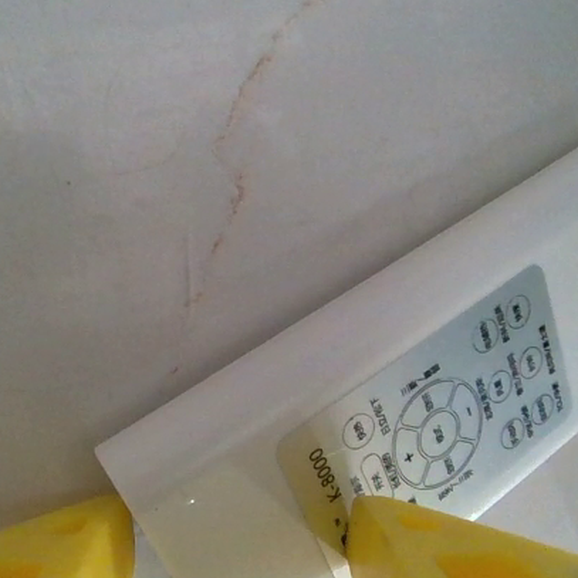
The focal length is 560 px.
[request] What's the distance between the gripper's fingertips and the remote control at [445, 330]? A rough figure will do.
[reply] 5 cm
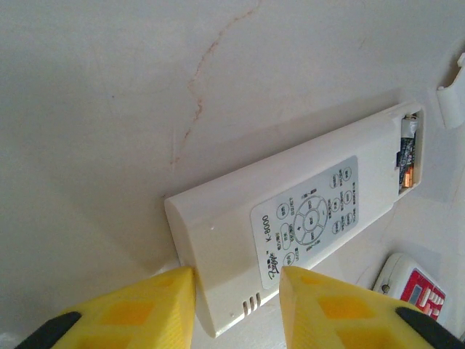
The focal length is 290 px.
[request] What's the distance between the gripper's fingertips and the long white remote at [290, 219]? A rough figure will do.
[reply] 3 cm
